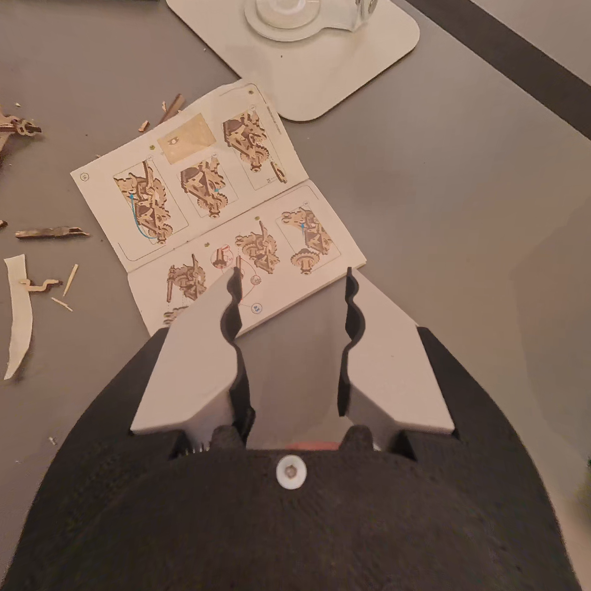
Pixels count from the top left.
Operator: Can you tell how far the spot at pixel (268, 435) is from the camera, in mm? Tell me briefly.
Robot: Measured from the camera, the spot at pixel (268, 435) is 175 mm away.
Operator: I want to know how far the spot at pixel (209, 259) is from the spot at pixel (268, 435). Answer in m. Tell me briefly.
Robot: The distance from the spot at pixel (209, 259) to the spot at pixel (268, 435) is 0.136 m.
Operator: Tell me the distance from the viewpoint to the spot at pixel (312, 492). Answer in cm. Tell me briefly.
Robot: The spot at pixel (312, 492) appears at a camera distance of 4.7 cm.
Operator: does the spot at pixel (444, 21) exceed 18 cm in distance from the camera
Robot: yes
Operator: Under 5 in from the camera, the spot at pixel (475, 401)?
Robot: yes
